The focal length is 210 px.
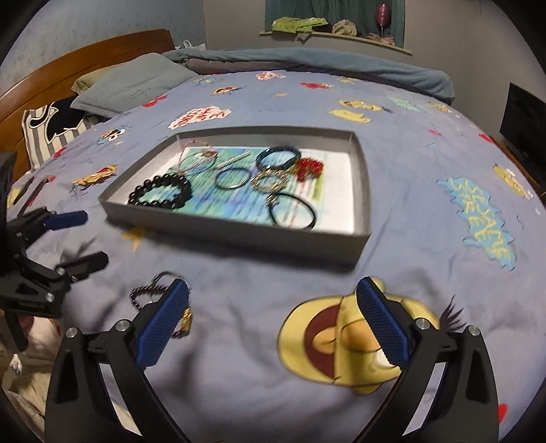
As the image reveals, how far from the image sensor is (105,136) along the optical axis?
474 millimetres

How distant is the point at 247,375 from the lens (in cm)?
11.6

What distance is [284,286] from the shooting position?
150 mm

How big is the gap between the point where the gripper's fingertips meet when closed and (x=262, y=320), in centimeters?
3.4

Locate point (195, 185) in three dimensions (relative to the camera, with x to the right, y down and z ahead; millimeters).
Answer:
(-92, -47, 244)

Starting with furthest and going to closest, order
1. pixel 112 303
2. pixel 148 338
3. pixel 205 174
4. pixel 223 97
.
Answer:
pixel 223 97 > pixel 205 174 > pixel 112 303 > pixel 148 338

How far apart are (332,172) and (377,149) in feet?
0.394

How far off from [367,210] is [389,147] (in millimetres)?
226

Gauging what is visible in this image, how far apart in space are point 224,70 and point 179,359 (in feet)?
4.400

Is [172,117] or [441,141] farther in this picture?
[172,117]

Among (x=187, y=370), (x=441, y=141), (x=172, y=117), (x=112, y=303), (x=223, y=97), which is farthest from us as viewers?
(x=223, y=97)

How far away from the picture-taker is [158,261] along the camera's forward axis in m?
0.181

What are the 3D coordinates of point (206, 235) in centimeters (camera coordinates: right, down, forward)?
(-5.3, 1.0, 17.1)

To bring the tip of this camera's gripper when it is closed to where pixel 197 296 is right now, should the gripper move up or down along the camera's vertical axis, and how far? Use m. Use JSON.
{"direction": "down", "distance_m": 0.022}

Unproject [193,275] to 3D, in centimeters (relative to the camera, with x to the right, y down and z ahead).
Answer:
(-6.5, 4.4, 16.6)

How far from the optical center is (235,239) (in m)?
0.160

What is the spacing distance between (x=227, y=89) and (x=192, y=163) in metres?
0.566

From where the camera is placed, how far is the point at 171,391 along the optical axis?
10.6 cm

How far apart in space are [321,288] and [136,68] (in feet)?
4.354

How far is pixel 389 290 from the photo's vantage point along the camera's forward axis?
13.3 centimetres

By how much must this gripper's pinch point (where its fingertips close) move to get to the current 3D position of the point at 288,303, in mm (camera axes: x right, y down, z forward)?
(12, 20, 13)

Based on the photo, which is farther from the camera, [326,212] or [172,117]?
[172,117]

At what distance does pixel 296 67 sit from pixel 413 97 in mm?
650

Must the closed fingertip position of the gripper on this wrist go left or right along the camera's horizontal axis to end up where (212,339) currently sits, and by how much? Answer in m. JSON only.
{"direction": "left", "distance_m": 0.044}

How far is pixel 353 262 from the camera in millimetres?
144

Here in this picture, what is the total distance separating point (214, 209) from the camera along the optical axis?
0.209 meters

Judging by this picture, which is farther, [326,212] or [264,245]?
[326,212]
